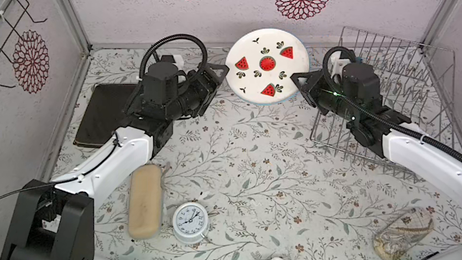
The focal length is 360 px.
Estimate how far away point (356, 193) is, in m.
0.915
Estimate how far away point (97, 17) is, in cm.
117.6
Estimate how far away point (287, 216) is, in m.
0.876
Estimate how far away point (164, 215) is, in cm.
87.1
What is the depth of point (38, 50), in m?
1.002
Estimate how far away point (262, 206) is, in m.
0.891
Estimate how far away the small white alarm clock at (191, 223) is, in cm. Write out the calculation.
Endpoints: (172, 223), (210, 223)
Physical size ≈ 8.7 cm
Size in pixels = 210 - 172 = 38 px
Depth = focal length * physical size / size in pixels = 360 * 8.7 / 38 = 82.4 cm
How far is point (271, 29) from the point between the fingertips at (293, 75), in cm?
12.8
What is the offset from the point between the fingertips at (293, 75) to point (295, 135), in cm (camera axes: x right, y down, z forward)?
3.0, 16.6, 16.9
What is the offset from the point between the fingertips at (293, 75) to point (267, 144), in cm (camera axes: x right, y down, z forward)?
-5.1, 18.8, 15.1
